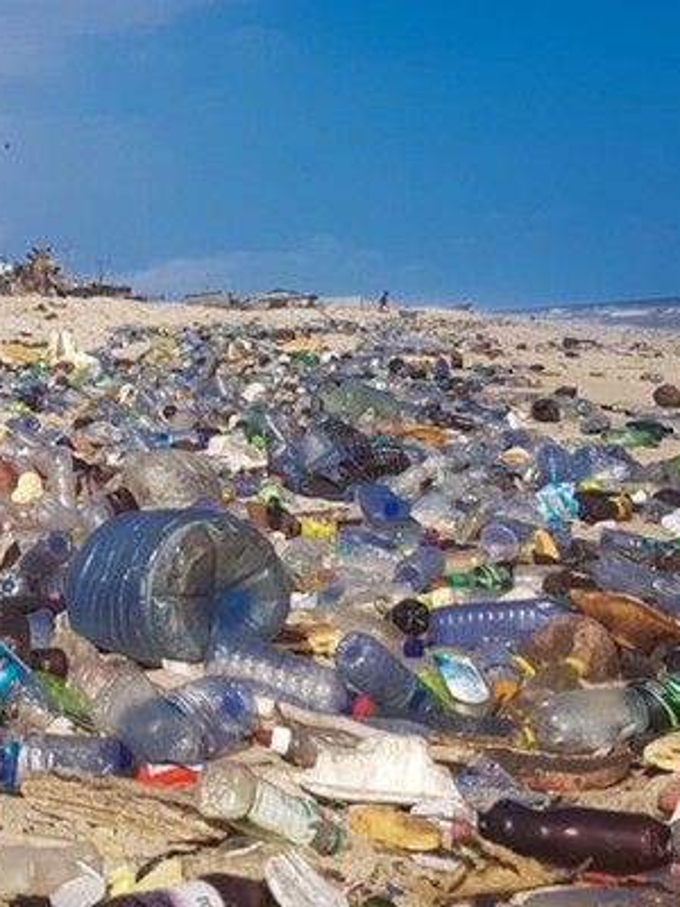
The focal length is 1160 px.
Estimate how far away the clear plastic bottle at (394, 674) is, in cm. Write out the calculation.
Edges: (345, 633), (438, 713)
True size ~ 30.4 cm
Size in pixels = sqrt((438 - 345)**2 + (713 - 633)**2) = 123 px
Depth = focal length * true size / size in pixels = 1160 * 30.4 / 123 = 286.7 cm
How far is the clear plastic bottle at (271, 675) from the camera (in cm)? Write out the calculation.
Edges: (211, 648), (352, 697)
True size ~ 38.3 cm
Size in pixels = sqrt((352 - 211)**2 + (697 - 648)**2) = 149 px
Depth = focal length * true size / size in pixels = 1160 * 38.3 / 149 = 298.2 cm
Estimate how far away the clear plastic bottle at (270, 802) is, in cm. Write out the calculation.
Edges: (196, 785), (343, 833)
True size ~ 28.0 cm
Size in pixels = sqrt((343 - 196)**2 + (833 - 785)**2) = 155 px
Depth = focal length * true size / size in pixels = 1160 * 28.0 / 155 = 209.5 cm
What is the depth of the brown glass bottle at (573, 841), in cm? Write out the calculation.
Edges: (475, 827), (672, 850)
True size ~ 35.0 cm
Size in pixels = sqrt((672 - 475)**2 + (850 - 827)**2) = 198 px
Depth = focal length * true size / size in pixels = 1160 * 35.0 / 198 = 205.1 cm
